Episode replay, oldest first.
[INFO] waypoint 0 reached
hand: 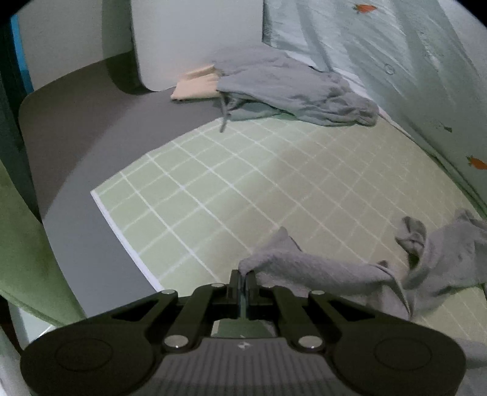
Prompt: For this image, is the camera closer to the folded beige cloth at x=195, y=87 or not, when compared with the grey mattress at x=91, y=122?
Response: no

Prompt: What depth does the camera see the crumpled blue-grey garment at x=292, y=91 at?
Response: 14.4 inches.

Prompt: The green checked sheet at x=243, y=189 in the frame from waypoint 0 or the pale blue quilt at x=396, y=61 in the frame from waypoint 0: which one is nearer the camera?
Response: Looks like the green checked sheet.

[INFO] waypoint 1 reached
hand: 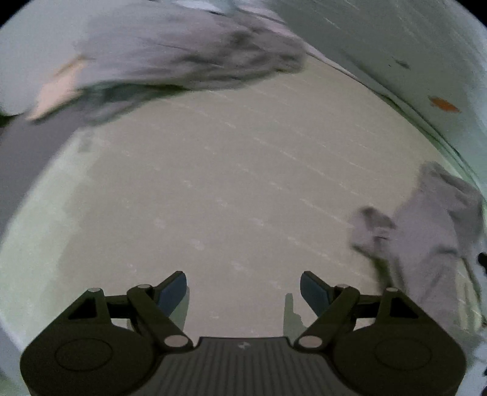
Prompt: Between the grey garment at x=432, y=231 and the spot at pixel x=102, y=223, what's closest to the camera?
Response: Closer: the spot at pixel x=102, y=223

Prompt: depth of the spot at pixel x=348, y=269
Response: I'd say 8.0 inches.

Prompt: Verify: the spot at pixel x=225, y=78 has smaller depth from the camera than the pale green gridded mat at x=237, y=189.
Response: no

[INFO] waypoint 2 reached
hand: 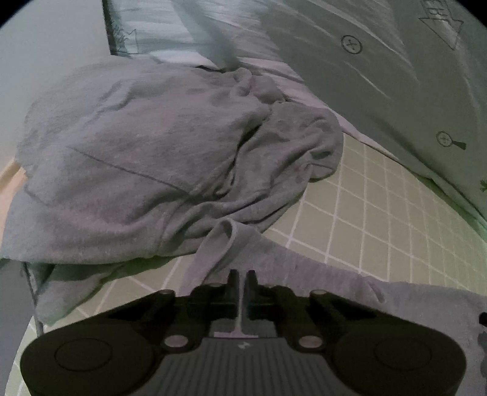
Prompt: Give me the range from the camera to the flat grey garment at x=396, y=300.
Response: It's about 7.4 inches away.

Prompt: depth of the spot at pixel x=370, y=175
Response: About 11.5 inches.

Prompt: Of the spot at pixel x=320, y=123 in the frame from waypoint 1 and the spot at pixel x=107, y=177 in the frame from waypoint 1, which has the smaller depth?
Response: The spot at pixel x=107, y=177 in the frame from waypoint 1 is closest.

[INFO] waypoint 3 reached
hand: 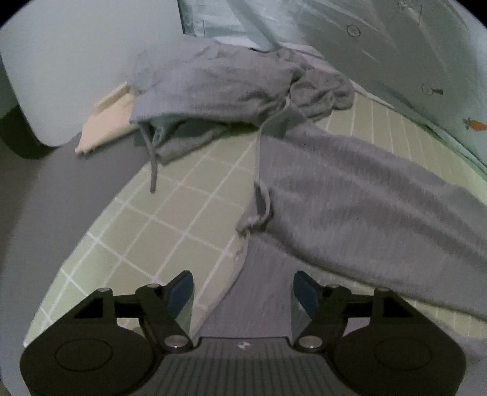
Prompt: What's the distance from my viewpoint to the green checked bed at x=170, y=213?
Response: Its depth is about 7.9 inches.

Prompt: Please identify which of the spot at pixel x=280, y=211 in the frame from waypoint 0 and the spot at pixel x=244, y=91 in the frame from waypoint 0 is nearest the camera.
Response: The closer one is the spot at pixel x=280, y=211 in the frame from waypoint 0.

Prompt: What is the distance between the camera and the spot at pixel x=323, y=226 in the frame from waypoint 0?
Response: Roughly 10.5 inches from the viewpoint.

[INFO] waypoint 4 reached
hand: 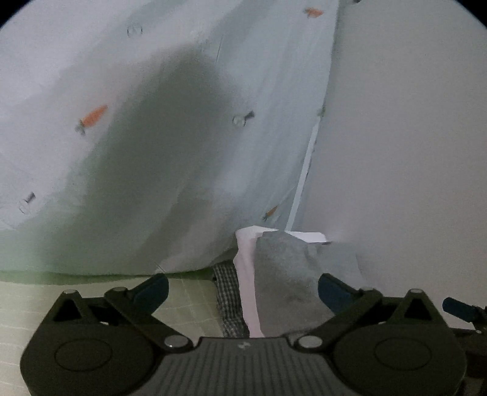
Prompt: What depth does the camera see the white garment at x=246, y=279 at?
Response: The camera is 16.2 inches from the white garment at x=246, y=279.

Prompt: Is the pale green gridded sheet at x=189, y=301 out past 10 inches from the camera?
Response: yes

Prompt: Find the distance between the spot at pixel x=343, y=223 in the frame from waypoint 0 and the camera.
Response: Roughly 10.8 inches from the viewpoint.

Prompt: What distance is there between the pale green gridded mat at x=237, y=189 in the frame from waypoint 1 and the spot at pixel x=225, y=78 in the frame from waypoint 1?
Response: Roughly 6.9 inches.

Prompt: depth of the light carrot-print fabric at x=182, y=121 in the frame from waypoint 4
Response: It's about 15.0 inches away.

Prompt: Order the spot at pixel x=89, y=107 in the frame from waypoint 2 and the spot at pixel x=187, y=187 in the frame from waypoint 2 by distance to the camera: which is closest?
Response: That would be the spot at pixel x=187, y=187 in the frame from waypoint 2.

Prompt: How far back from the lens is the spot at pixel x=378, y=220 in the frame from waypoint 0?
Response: It's roughly 11.1 inches from the lens.

